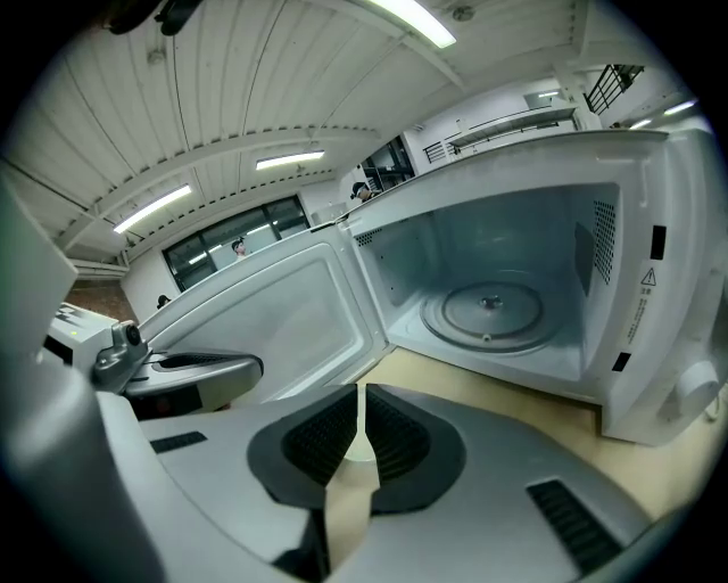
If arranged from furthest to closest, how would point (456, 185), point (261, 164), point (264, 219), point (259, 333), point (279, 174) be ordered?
point (264, 219) > point (279, 174) > point (261, 164) > point (259, 333) > point (456, 185)

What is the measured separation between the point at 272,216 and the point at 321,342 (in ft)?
15.522

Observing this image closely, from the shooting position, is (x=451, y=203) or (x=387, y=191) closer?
(x=451, y=203)

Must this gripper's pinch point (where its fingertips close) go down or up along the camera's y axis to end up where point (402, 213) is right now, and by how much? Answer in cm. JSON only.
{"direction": "up", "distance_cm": 14.4}

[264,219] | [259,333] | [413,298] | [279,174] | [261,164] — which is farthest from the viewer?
[264,219]

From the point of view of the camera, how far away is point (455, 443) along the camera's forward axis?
0.141ft

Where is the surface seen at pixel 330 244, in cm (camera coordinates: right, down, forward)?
(-4.2, -8.0, 23.7)

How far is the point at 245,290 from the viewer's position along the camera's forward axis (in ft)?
0.628

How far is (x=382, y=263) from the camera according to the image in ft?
0.973

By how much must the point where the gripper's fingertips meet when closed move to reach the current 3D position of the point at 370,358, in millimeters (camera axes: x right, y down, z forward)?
(26, 54, 201)

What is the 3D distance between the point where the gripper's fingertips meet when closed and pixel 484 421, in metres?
0.079

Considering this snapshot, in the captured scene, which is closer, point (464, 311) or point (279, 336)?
point (279, 336)

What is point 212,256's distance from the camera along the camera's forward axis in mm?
3179

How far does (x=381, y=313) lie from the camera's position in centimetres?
30.1

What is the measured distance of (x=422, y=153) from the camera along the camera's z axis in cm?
433.7

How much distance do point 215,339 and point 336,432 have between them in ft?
0.664

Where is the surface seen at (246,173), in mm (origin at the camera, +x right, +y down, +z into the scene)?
(-2164, -2409, 2484)

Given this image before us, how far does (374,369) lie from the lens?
1.013ft

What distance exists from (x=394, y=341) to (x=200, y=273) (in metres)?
4.648

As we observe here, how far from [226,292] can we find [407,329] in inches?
11.09

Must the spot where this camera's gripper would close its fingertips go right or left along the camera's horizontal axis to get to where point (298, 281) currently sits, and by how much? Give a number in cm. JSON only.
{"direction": "left", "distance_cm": 7.8}

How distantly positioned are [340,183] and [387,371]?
17.818ft

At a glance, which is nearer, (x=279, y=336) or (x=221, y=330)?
(x=221, y=330)

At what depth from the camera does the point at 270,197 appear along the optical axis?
11.513 feet

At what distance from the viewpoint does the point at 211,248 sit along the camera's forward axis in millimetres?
3145

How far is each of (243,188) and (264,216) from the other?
884 mm

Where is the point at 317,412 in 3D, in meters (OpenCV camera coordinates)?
(-0.019, 0.050, 0.067)
